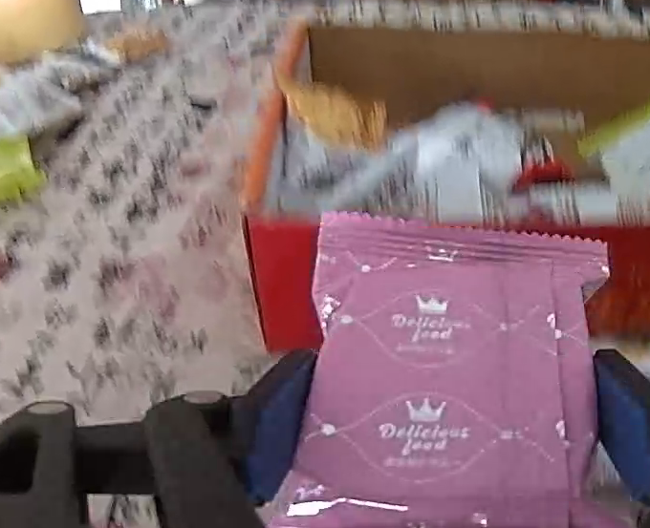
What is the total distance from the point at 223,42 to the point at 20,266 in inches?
13.40

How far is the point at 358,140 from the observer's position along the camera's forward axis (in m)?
0.330

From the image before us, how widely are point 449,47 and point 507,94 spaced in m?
0.052

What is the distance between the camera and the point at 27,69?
56.9 cm

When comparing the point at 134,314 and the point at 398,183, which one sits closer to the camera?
the point at 398,183

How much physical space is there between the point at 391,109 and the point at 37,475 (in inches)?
16.25

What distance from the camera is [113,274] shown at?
0.350 m

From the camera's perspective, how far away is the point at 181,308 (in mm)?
328

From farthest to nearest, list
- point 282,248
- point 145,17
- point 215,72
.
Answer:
point 145,17 → point 215,72 → point 282,248

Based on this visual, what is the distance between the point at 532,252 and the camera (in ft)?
0.480

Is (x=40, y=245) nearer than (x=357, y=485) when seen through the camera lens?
No

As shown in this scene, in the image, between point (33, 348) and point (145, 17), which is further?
point (145, 17)

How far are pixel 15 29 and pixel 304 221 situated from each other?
46.8 centimetres

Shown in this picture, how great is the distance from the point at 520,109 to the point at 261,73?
0.689 feet

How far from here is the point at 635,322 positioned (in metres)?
0.279

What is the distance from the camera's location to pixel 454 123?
14.71 inches

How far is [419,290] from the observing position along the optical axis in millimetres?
144

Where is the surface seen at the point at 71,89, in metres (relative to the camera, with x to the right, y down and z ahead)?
(-0.207, -0.133, 0.536)

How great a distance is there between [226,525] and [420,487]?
0.055 m

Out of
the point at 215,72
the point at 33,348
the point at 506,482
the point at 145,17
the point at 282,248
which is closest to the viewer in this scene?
the point at 506,482

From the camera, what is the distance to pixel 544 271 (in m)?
0.143

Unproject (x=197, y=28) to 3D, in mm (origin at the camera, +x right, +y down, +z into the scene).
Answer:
(-128, -222, 656)

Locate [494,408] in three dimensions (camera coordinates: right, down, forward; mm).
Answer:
(30, 27, 126)
